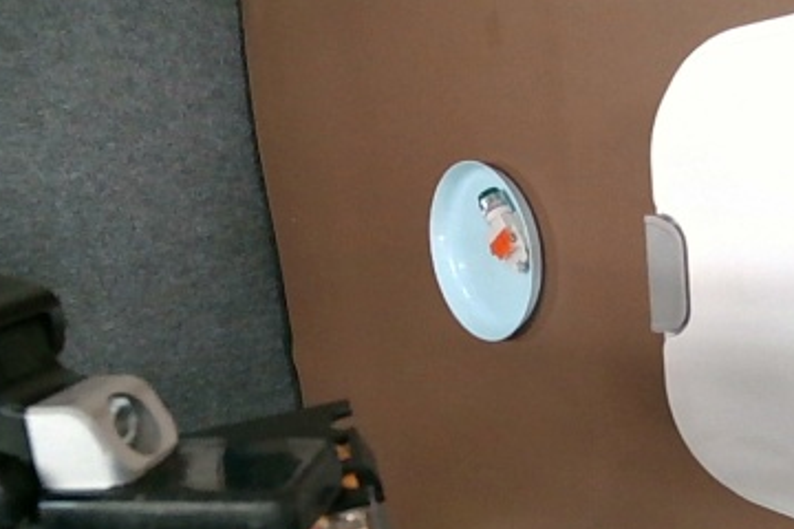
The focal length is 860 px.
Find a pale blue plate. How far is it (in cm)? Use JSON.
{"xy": [492, 298], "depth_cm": 87.4}
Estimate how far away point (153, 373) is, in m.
1.397
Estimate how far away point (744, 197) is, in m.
0.406
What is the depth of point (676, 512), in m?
0.721
